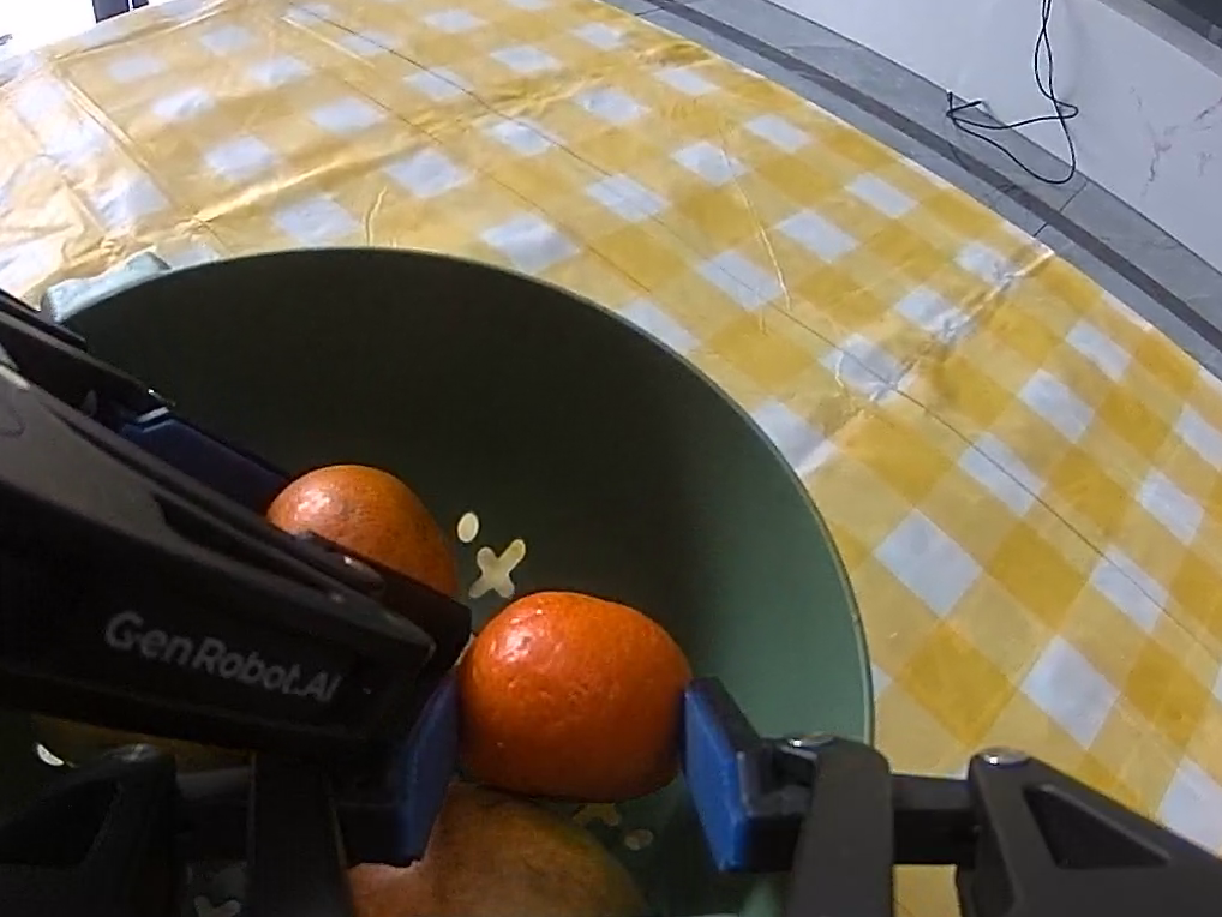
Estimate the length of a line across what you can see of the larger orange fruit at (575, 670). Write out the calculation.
True span ≈ 3.2 cm
Edges: (556, 795), (587, 595)
Span in pixels = √((587 - 556)² + (795 - 595)²) = 202 px
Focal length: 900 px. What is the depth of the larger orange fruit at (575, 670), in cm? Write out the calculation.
Distance = focal length · true span / span in pixels = 900 · 3.2 / 202 = 14.3 cm
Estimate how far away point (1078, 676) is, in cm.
24.3
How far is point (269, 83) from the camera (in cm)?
40.2
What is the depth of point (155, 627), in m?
0.072
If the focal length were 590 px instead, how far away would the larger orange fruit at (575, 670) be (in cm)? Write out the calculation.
Distance = focal length · true span / span in pixels = 590 · 3.2 / 202 = 9.3 cm
